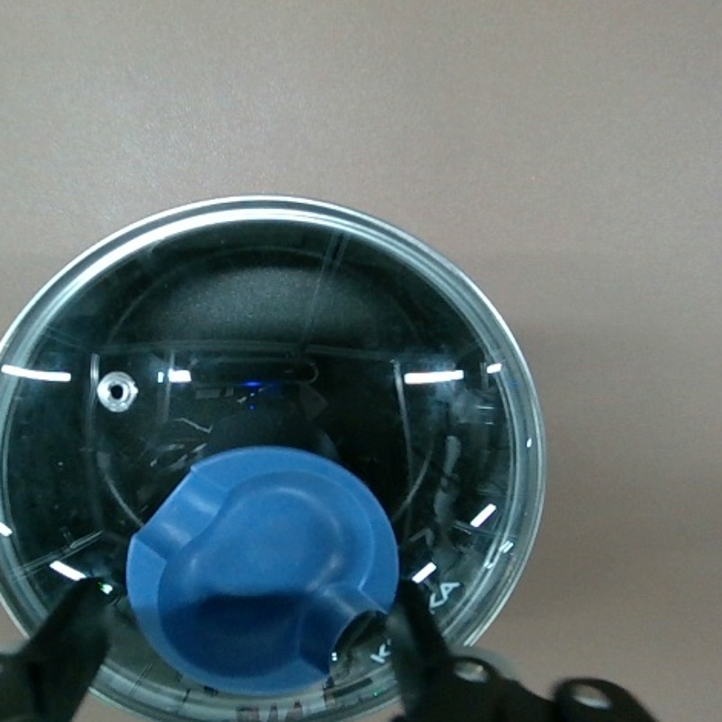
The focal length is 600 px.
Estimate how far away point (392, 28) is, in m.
0.236
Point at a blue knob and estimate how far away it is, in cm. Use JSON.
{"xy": [258, 570], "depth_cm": 13.6}
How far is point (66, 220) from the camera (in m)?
0.243
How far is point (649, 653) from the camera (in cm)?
29.5
